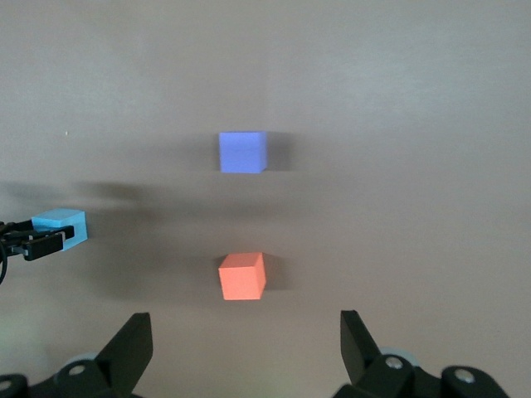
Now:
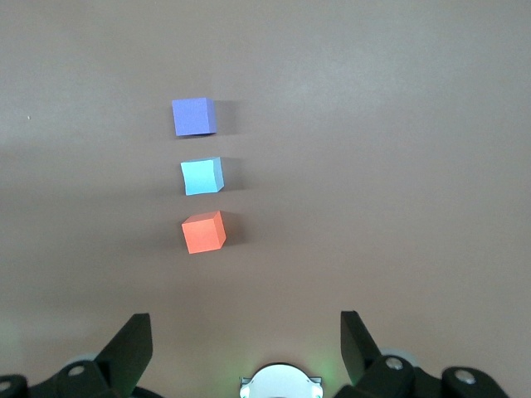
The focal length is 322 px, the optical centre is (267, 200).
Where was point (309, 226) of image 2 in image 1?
[361, 281]
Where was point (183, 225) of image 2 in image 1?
[221, 269]
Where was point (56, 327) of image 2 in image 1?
[83, 345]
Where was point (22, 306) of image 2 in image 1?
[52, 320]
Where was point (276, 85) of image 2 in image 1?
[342, 120]
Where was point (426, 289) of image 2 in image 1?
[494, 369]
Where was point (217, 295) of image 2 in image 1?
[250, 339]
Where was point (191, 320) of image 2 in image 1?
[219, 360]
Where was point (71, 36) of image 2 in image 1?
[115, 49]
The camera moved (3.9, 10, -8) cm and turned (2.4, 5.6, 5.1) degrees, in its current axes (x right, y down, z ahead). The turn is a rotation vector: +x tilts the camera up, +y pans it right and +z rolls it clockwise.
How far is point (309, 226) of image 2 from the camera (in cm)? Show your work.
Same point in image 1: (361, 281)
Lens distortion: small
Corrected for the turn = (361, 281) rotated by (-2.4, -5.6, -5.1) degrees = (336, 286)
Disparity in y = 286 - 226 = 60 px
Pixels from centre = 286 - 200 = 86 px
Depth = (focal length × move down - pixels from centre × move ahead) / disparity = (322 × 10 - 86 × (-8)) / 60 = (3220 - (-688)) / 60 = 3908 / 60 = 65.1 cm
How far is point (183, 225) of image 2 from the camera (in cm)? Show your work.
Same point in image 1: (221, 269)
Lens distortion: small
Corrected for the turn = (221, 269) rotated by (-2.4, -5.6, -5.1) degrees = (195, 290)
Disparity in y = 290 - 225 = 65 px
Pixels from centre = 290 - 200 = 90 px
Depth = (focal length × move down - pixels from centre × move ahead) / disparity = (322 × 10 - 90 × (-8)) / 65 = (3220 - (-720)) / 65 = 3940 / 65 = 60.6 cm
